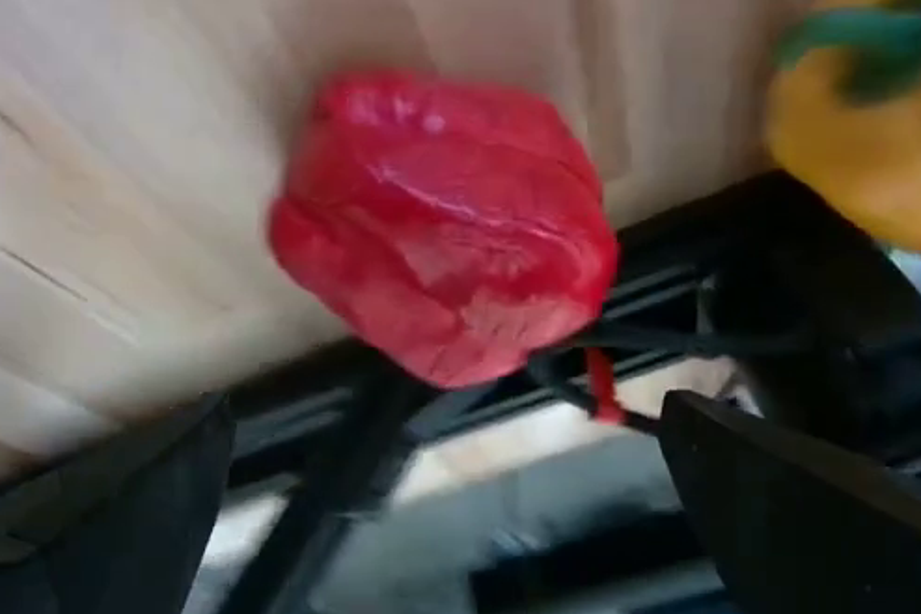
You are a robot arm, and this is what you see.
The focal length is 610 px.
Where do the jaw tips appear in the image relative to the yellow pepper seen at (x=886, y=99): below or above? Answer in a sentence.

The jaw tips appear below the yellow pepper seen at (x=886, y=99) in the image.

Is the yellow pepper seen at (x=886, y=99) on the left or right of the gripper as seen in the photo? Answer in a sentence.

With respect to the fingers, the yellow pepper seen at (x=886, y=99) is located on the right.

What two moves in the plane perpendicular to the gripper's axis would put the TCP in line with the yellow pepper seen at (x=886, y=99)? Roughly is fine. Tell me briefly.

Go 10 cm to the right and 6 cm up.

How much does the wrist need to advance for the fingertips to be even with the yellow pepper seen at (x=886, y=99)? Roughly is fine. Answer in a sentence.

The axial distance from the jaws to the yellow pepper seen at (x=886, y=99) is 6 cm.

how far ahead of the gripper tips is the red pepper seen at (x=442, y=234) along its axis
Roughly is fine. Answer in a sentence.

The fingertips would draw level with the red pepper seen at (x=442, y=234) after a forward move of 4 cm.

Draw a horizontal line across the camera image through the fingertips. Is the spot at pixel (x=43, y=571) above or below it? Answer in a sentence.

The spot at pixel (x=43, y=571) appears below the fingertips in the camera image.

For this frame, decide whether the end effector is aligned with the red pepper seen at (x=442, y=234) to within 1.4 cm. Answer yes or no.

No

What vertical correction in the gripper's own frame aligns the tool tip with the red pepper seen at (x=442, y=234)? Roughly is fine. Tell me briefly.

The gripper should go 3 cm up.

